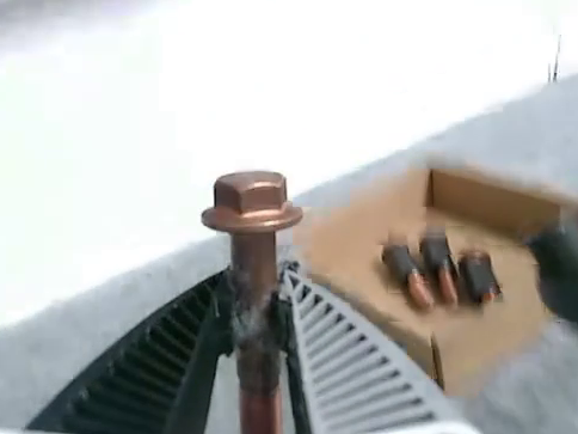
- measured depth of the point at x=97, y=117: 44 centimetres
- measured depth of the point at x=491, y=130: 59 centimetres
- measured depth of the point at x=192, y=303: 12 centimetres
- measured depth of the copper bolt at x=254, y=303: 12 centimetres
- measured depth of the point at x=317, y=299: 12 centimetres
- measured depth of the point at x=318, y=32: 51 centimetres
